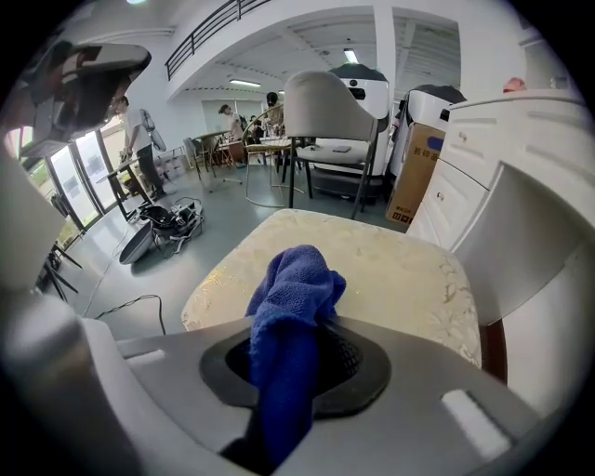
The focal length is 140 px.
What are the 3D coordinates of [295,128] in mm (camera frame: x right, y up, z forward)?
(-1, 534, 559)

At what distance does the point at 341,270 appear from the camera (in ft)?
0.48

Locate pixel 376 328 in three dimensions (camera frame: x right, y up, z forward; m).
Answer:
(0.048, -0.051, 0.068)

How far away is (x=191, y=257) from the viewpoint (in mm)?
767

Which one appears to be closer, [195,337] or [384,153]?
[195,337]

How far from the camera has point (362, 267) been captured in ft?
0.48

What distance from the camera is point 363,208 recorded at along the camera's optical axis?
1.01 m

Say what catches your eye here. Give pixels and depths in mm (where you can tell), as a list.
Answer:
- cardboard box (414,177): 668 mm
- cloth (294,297): 84 mm
- grey chair (330,106)
- seat (399,269): 137 mm

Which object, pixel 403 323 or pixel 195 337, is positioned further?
pixel 403 323

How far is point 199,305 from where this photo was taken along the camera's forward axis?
12.5 centimetres

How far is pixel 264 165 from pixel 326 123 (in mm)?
2196

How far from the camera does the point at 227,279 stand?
0.15 m

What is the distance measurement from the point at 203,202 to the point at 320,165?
129.7 centimetres

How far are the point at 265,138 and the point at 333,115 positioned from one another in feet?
7.19

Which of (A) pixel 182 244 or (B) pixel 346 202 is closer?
(A) pixel 182 244

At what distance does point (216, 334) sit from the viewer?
0.204 feet

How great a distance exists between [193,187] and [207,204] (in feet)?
3.40

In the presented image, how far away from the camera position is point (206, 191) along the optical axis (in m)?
1.62
